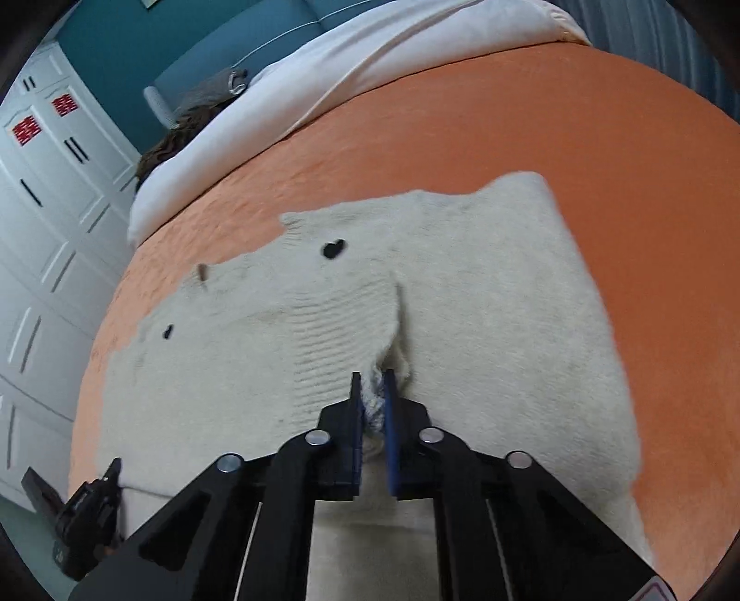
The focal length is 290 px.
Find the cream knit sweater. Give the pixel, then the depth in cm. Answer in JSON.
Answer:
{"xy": [486, 296], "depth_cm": 14.0}

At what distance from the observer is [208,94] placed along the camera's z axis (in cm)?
77.7

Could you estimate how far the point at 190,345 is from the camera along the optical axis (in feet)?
0.755

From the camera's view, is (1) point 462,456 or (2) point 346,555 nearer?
(1) point 462,456

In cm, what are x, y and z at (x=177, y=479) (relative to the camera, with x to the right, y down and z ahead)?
(-14.5, 12.7, 15.2)

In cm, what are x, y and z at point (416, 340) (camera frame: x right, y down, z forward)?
(2.3, 1.4, 14.4)

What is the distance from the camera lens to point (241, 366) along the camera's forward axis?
0.605 ft

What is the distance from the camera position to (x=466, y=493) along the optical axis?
56mm

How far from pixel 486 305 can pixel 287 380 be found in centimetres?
11.6

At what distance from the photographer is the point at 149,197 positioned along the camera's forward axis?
60.8 centimetres

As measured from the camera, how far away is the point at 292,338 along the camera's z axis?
0.175 meters

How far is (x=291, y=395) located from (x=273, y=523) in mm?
107

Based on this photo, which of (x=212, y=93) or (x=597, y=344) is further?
(x=212, y=93)

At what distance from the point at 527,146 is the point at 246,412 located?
0.317m

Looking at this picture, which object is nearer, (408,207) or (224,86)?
(408,207)

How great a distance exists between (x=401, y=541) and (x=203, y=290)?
288 millimetres

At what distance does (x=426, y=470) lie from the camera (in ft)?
0.232

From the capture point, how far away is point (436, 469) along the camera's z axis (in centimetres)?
7.0
